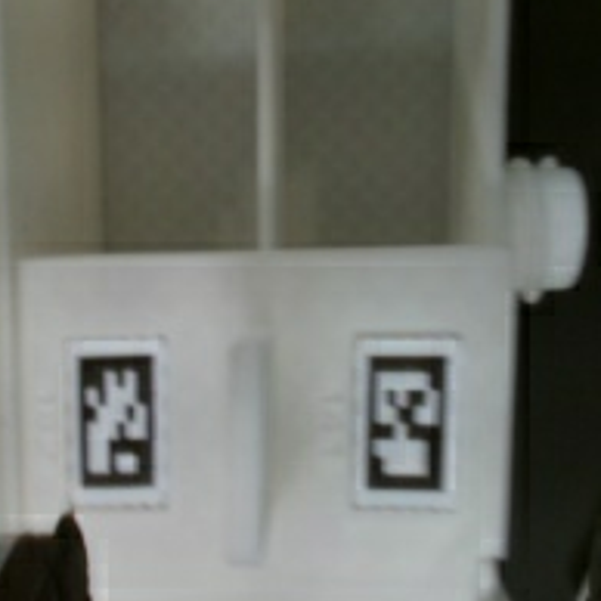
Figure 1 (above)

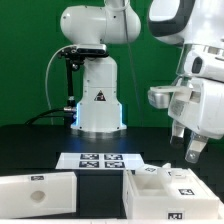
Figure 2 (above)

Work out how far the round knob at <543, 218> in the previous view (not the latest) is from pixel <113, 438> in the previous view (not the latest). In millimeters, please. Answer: 120
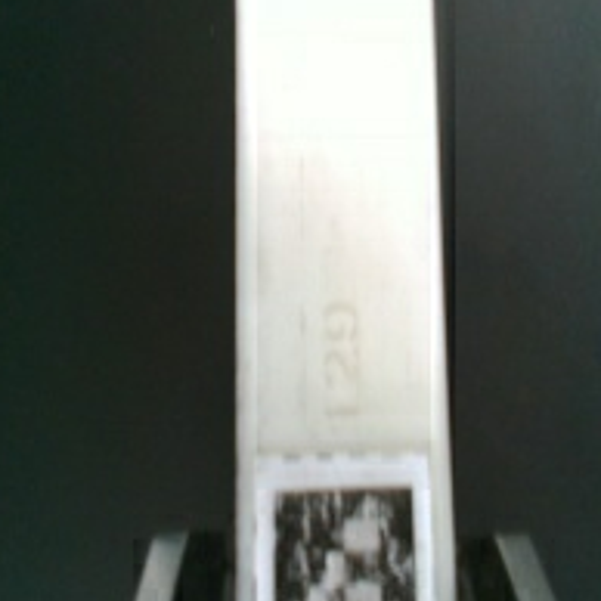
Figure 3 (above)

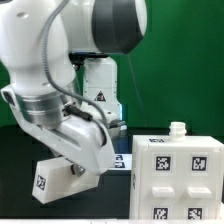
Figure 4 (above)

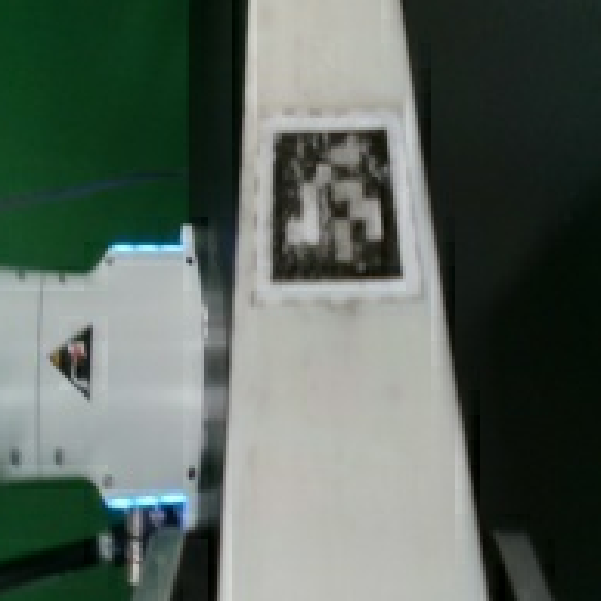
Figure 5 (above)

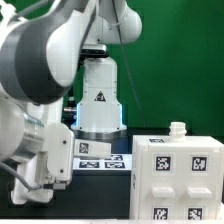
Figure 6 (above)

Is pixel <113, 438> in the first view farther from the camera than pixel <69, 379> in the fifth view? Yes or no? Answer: No.
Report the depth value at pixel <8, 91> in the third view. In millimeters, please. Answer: 185
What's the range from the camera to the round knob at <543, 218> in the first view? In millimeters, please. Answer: 134
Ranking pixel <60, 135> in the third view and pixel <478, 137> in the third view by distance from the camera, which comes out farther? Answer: pixel <60, 135> in the third view
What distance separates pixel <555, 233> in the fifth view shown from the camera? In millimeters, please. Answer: 132
